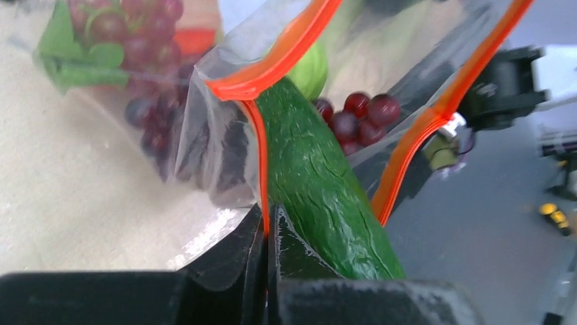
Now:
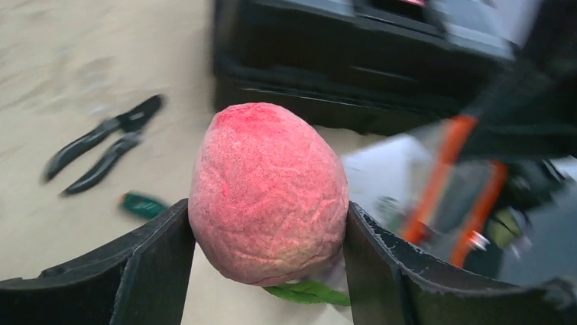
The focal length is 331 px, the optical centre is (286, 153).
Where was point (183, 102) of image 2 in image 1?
out of view
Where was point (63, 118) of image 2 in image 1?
out of view
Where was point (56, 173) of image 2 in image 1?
out of view
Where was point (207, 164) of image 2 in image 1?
moved
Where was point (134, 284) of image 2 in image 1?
on the gripper
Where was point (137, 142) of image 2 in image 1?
out of view
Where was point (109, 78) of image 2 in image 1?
out of view
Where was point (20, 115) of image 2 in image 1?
out of view
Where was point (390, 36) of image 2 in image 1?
out of view
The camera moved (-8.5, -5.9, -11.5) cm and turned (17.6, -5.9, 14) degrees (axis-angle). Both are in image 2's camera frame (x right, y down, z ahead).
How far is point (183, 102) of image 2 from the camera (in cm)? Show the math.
In image 1: out of view, so can't triangulate
Depth ≈ 48.0 cm
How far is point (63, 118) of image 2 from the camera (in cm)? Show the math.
In image 1: out of view, so can't triangulate
Depth ≈ 40.9 cm
